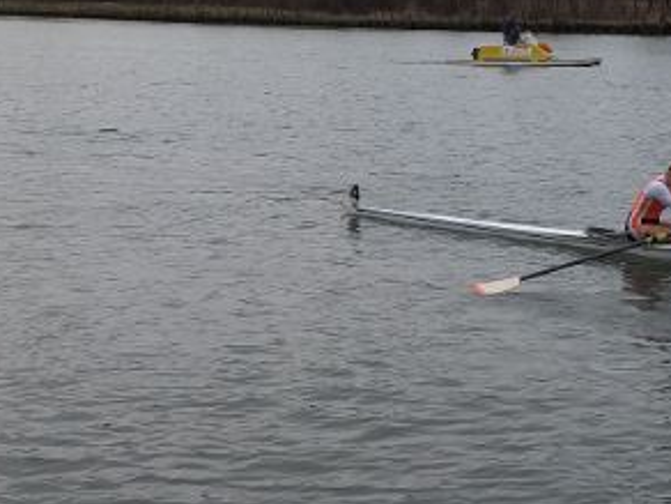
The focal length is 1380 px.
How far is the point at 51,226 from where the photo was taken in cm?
2163

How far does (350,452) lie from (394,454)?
1.16ft

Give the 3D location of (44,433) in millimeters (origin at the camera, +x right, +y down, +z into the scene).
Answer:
(-2409, 1498, 11638)

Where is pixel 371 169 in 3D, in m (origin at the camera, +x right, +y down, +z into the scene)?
(0.76, -1.77, 29.45)

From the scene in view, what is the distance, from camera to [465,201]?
2519 cm

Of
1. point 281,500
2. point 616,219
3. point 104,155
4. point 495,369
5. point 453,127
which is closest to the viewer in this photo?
point 281,500

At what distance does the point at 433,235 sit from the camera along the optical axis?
21.3 metres

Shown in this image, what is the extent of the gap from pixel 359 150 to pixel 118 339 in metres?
18.4

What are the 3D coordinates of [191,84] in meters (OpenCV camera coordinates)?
(-5.61, -6.56, 53.85)

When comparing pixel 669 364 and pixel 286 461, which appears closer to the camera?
pixel 286 461

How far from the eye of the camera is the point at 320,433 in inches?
462

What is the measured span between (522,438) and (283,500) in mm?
2453

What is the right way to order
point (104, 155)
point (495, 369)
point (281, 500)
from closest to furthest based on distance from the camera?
1. point (281, 500)
2. point (495, 369)
3. point (104, 155)

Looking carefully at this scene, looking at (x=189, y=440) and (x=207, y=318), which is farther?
(x=207, y=318)

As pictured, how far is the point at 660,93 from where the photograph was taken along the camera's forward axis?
49.9 m

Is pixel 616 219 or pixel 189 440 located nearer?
pixel 189 440

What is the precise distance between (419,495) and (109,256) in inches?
387

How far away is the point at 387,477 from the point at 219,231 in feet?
36.6

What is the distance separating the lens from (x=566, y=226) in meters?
22.5

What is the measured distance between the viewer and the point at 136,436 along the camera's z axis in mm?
11588

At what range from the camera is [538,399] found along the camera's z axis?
12880 millimetres

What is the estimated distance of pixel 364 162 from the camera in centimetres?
3054

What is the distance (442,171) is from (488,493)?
19145 millimetres
